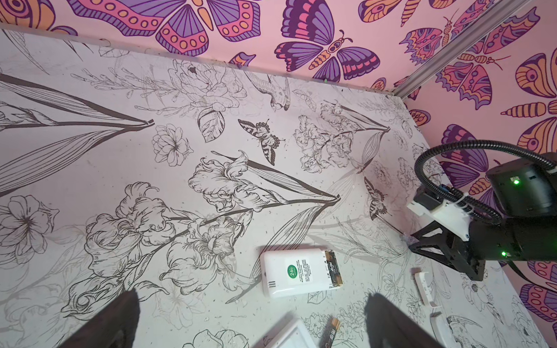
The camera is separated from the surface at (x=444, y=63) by 76 centimetres.
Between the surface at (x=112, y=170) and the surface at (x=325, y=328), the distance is 34 centimetres.
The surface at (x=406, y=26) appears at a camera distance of 61 centimetres.
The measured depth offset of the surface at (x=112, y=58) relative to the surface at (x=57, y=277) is 13 centimetres.
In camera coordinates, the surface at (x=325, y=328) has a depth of 33 centimetres.
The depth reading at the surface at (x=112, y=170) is 26 centimetres.
